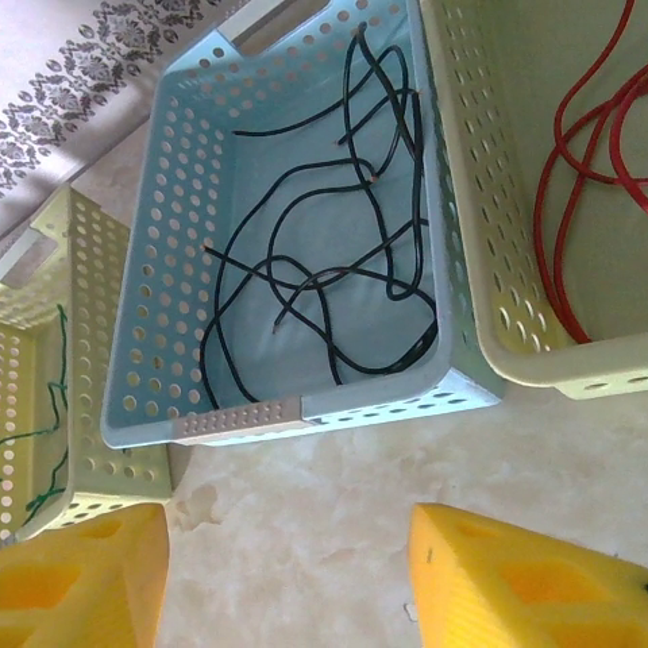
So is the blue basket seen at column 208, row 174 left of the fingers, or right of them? Looks like left.
